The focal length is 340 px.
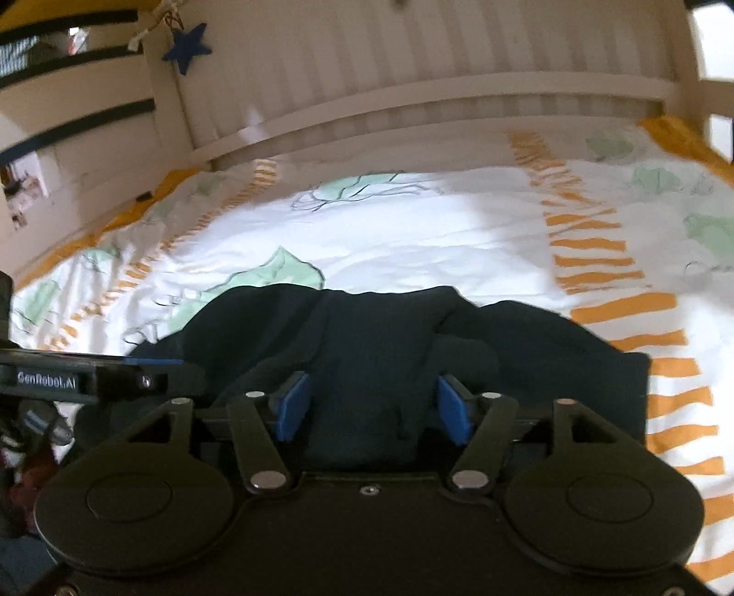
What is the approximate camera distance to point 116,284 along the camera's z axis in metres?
0.61

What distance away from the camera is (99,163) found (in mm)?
831

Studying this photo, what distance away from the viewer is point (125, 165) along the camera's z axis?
36.68 inches

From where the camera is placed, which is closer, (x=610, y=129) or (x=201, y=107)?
(x=610, y=129)

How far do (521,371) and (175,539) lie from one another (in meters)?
0.18

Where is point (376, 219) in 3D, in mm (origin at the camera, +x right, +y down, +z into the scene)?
(5, -126, 511)

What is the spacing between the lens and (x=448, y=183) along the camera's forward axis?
58.3cm

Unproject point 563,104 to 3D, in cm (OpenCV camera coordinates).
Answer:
(54.8, -57.1, 75.8)

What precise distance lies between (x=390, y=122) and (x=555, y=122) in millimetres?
498

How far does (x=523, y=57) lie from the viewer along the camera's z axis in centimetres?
72.9

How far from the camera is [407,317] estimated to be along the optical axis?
0.728 ft

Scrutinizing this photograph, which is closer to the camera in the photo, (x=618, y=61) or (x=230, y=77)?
(x=618, y=61)

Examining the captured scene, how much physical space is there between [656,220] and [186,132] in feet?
5.08

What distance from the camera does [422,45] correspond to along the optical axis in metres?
0.80

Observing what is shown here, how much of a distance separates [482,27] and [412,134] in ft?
1.35

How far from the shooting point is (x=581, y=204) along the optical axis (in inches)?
15.80

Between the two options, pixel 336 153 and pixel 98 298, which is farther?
pixel 336 153

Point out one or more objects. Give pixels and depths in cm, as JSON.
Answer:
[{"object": "dark blue star", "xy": [186, 44], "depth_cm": 90.9}, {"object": "garment", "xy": [376, 339], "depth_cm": 21.0}, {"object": "bed cover", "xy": [413, 229], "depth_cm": 46.3}]
